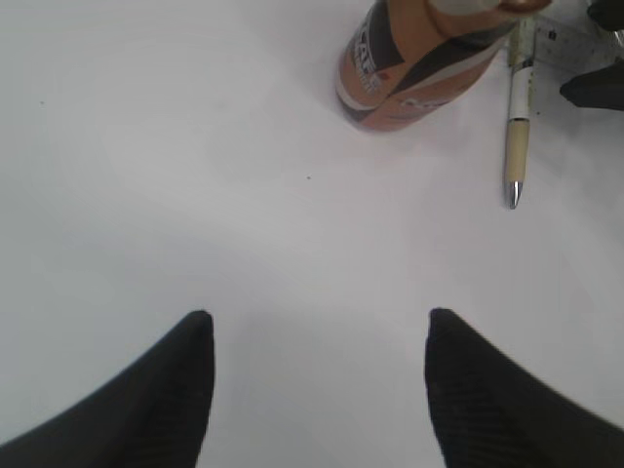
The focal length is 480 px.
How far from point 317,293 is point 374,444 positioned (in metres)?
0.091

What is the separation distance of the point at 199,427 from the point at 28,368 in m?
0.176

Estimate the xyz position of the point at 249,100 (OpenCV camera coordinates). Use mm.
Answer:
(-35, -65, 265)

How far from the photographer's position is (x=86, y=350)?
24.2 cm

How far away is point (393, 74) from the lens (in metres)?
0.203

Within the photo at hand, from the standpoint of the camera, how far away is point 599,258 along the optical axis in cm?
31.0

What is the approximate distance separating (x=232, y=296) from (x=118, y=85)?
12.6cm

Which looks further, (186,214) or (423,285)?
(423,285)

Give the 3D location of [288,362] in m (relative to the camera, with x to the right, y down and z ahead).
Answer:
(-0.013, 0.079, 0.264)

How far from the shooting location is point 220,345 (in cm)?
25.6

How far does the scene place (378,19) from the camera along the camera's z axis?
0.196 meters

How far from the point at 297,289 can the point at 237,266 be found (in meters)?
0.036

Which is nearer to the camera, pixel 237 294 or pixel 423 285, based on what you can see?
pixel 237 294

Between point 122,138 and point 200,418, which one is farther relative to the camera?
point 122,138

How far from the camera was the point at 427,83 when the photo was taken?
7.86 inches

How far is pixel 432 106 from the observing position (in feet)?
0.733

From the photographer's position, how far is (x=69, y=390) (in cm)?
24.0

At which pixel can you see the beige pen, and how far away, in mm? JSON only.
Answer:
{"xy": [517, 136], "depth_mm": 295}
